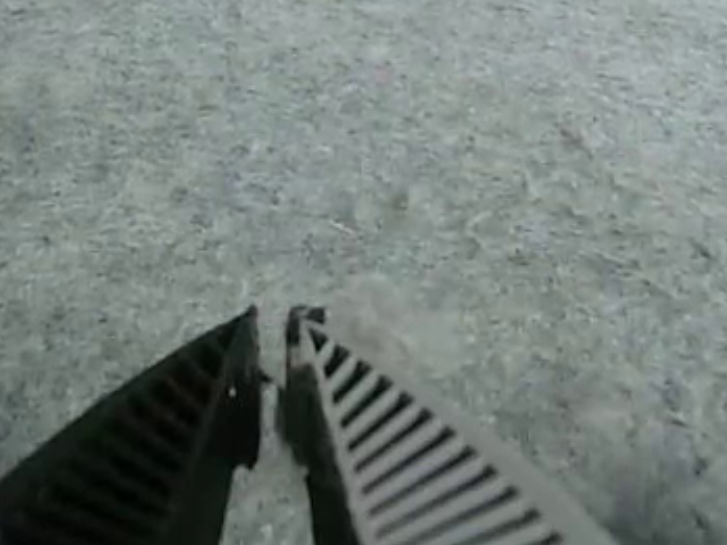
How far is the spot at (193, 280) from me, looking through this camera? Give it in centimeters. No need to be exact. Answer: ~26 cm
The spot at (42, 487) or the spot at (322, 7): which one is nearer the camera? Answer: the spot at (42, 487)
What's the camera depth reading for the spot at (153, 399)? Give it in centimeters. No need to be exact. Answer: ~11 cm
